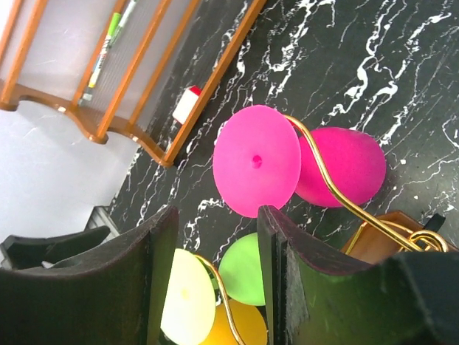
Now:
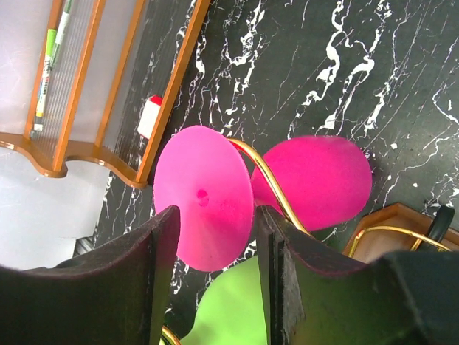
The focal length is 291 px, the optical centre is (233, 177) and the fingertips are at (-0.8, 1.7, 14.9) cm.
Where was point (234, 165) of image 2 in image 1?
[289, 138]
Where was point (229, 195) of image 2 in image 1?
[281, 161]
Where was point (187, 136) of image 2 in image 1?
[249, 114]
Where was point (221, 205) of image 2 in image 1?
[272, 168]
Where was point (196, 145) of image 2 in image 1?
[257, 121]
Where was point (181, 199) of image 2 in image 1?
[237, 162]
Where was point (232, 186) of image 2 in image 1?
[285, 154]
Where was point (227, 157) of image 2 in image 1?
[283, 132]
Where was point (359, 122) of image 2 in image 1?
[376, 137]
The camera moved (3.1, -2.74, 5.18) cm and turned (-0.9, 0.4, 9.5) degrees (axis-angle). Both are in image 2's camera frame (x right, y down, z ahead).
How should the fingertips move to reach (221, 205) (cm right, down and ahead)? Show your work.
Match in image 1: (272, 168)
Lens distortion: small
With the camera's turn undone = (272, 168) rotated by (0.9, -0.4, -9.5) degrees = (268, 157)
Disparity in y = 157 − 205 = -48 px
Pixels from centre = 157 − 177 = -20 px
Depth = (focal length × move down − pixels from centre × move ahead) / disparity = (291 × (-2.74) − (-20) × 5.18) / (-48) = (-797.34 − (-103.6)) / (-48) = -693.74 / (-48) = 14.5 cm
Right of the camera = (x − centre x) × depth / focal length = (221 − 233) × 14.5 / 291 = -0.6 cm
Down from the camera = (y − centre y) × depth / focal length = (205 − 177) × 14.5 / 291 = 1.4 cm
From the fingertips = (right, down, depth) − fingertips = (-0.6, 1.4, 14.5) − (-0.8, 1.7, 14.9) = (0.2, -0.3, -0.4) cm
Is that point where the fingertips would close? yes
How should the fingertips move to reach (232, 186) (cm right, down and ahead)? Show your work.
Match in image 1: (285, 154)
Lens distortion: small
With the camera's turn undone = (285, 154) rotated by (0.9, -0.4, -9.5) degrees = (278, 141)
Disparity in x = 278 − 232 = 46 px
Pixels from centre = 278 − 233 = 45 px
Depth = (focal length × move right − pixels from centre × move ahead) / disparity = (291 × 3.1 − 45 × 5.18) / 46 = (902.1 − 233.1) / 46 = 669 / 46 = 14.5 cm
Right of the camera = (x − centre x) × depth / focal length = (232 − 233) × 14.5 / 291 = 0.0 cm
Down from the camera = (y − centre y) × depth / focal length = (186 − 177) × 14.5 / 291 = 0.4 cm
From the fingertips = (right, down, depth) − fingertips = (0.0, 0.4, 14.5) − (-0.8, 1.7, 14.9) = (0.8, -1.3, -0.4) cm
Is that point where the fingertips would close? maybe
